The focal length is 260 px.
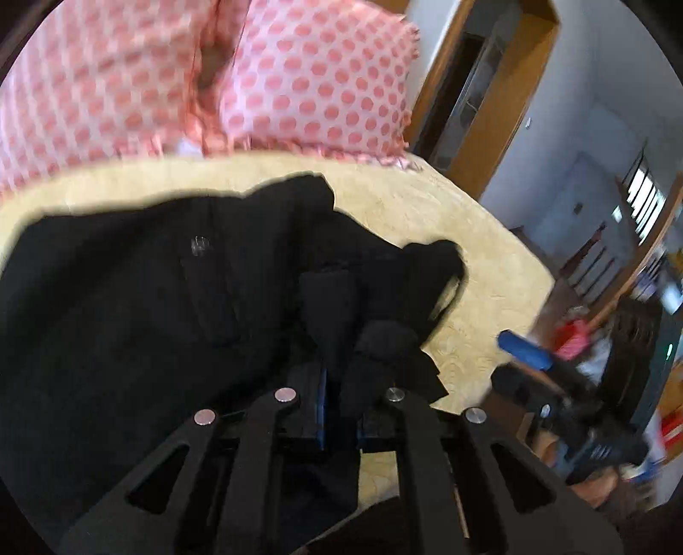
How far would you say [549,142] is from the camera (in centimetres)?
152.1

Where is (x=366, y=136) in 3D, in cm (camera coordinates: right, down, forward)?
(5.0, -28.6, 47.5)

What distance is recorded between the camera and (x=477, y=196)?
1.557 metres

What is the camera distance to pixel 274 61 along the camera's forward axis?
319 millimetres

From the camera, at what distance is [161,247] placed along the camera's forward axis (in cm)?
15.1

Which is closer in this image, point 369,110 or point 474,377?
point 474,377

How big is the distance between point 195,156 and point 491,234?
53.7cm

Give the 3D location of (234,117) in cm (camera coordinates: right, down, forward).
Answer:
(-18.4, -27.6, 36.2)

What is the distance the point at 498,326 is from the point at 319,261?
20.8cm

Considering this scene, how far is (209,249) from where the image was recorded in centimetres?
15.9

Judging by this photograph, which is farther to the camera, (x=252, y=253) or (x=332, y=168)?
(x=332, y=168)

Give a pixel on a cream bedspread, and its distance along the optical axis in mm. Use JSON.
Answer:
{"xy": [427, 205], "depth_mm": 427}

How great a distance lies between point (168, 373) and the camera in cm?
11.2

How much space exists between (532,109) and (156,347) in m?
1.987

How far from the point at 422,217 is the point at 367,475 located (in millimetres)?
348

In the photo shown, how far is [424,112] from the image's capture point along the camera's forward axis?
0.773 meters

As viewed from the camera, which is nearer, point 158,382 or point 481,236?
point 158,382

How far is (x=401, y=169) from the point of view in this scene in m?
0.544
